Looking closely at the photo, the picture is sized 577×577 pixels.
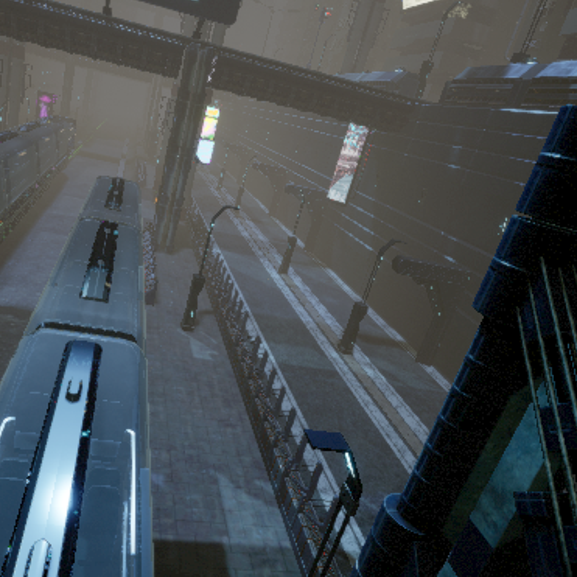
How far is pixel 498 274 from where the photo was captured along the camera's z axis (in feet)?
11.1

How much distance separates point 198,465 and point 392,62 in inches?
2240

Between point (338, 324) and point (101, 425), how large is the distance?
66.6 feet

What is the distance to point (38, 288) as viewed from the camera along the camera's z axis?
76.0 feet

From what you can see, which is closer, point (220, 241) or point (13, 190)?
point (13, 190)

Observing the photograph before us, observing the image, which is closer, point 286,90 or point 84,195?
point 286,90

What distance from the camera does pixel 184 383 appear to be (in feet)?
56.6

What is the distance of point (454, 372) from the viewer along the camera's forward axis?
2440 cm

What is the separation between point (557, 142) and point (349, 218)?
1328 inches

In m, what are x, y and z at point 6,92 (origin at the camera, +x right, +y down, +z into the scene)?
(-25.14, -17.60, 41.12)

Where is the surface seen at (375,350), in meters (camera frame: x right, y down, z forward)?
(4.08, 3.06, 25.46)

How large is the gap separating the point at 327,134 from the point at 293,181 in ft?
23.6

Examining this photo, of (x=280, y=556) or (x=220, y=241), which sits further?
(x=220, y=241)

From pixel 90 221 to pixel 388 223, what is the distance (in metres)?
20.4

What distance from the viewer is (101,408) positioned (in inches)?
312

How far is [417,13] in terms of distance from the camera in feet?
185

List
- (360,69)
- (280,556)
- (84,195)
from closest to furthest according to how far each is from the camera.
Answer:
(280,556), (84,195), (360,69)

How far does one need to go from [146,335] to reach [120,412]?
1209cm

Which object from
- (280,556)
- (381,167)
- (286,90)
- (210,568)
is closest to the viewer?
(210,568)

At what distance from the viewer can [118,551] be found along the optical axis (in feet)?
28.3

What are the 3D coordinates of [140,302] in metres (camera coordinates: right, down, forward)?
(-6.93, 0.65, 22.42)

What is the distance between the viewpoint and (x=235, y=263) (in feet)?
107

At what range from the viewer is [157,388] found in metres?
16.5
